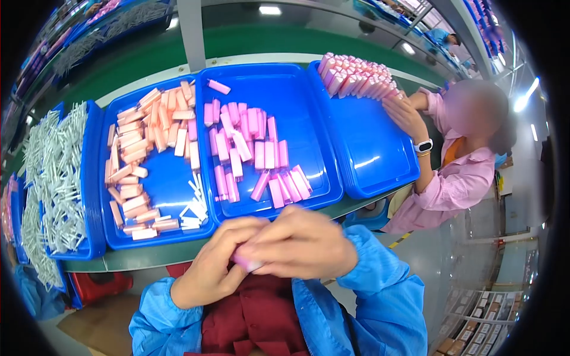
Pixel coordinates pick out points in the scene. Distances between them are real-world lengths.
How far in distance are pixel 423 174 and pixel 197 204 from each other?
56.4cm

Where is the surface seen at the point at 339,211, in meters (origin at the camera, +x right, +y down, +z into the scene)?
(0.130, 0.064, 0.365)

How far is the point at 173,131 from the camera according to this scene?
0.287 metres

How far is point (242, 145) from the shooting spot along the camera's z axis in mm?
301

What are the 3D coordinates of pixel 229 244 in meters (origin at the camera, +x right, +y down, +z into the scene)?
(-0.051, 0.068, 0.181)

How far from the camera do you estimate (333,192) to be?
0.350m

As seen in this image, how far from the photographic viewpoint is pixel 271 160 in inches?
12.72

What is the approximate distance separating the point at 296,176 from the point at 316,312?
0.231 metres

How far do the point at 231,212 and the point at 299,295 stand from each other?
0.181 meters

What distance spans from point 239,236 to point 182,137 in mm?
218

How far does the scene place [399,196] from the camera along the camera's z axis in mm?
682

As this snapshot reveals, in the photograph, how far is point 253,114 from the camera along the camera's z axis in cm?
31.5

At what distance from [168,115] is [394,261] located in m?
0.467

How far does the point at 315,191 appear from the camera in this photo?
0.348m

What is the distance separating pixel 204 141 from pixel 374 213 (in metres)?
1.108

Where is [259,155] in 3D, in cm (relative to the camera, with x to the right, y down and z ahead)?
(-3.2, -4.4, 32.1)

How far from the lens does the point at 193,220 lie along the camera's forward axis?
0.285 m

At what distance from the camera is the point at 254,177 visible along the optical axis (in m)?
0.319
